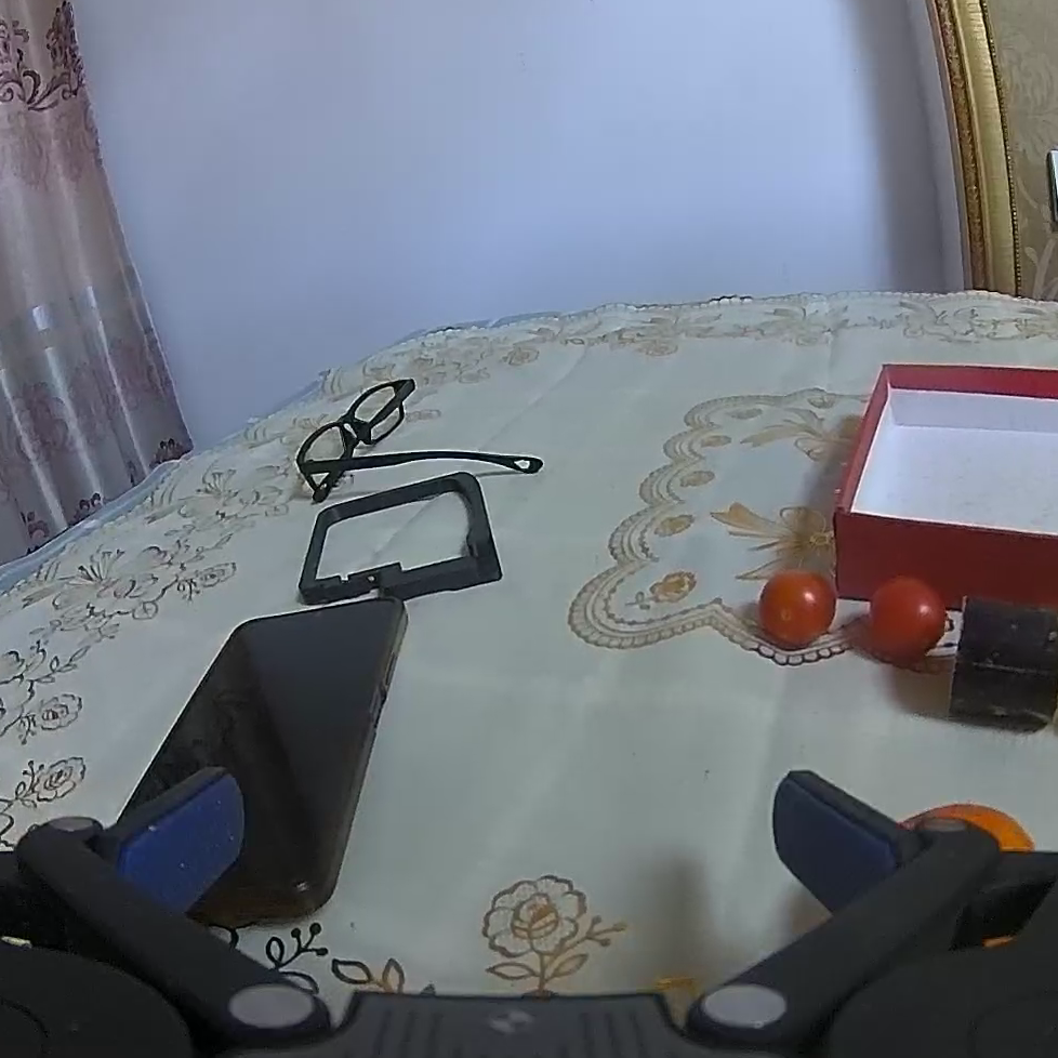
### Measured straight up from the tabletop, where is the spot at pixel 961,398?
~1.8 centimetres.

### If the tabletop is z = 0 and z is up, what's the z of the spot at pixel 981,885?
~8.2 centimetres.

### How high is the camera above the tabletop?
~16.1 centimetres.

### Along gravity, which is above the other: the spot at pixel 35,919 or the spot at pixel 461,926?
The spot at pixel 35,919.

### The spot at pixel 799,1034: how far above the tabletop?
~9.6 centimetres.

